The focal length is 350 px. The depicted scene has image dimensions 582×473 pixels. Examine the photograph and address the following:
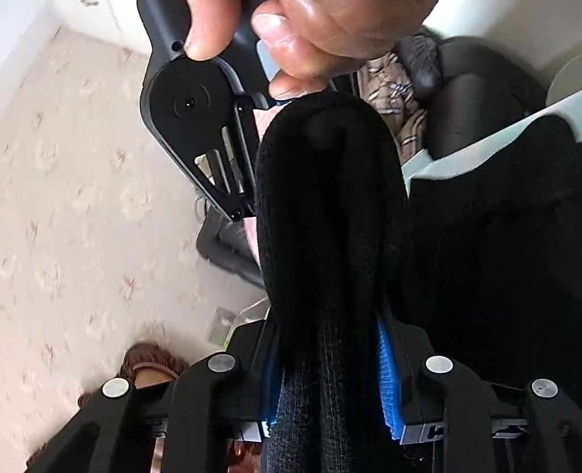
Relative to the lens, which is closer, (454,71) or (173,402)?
(173,402)

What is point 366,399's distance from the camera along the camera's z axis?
94 mm

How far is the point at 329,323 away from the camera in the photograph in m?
0.10

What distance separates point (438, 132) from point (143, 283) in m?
1.40

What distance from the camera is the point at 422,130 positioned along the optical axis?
79.5cm

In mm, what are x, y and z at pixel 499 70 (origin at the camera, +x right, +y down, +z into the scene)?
(528, -424, 715)

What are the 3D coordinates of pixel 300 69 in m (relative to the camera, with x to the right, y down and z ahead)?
(0.002, -0.051, 0.099)

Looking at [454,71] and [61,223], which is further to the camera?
[61,223]

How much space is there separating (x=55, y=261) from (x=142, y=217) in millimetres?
545

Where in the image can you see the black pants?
(510,266)

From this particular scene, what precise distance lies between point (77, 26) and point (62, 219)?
1.10 m

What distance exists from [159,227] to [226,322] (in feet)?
1.77

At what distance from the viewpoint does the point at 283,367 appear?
0.10 m

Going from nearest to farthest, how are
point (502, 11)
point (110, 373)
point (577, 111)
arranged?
1. point (577, 111)
2. point (502, 11)
3. point (110, 373)

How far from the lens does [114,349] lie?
150.5cm

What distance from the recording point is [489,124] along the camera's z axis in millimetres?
682

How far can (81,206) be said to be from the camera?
5.060 feet

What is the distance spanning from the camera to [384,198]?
107 mm
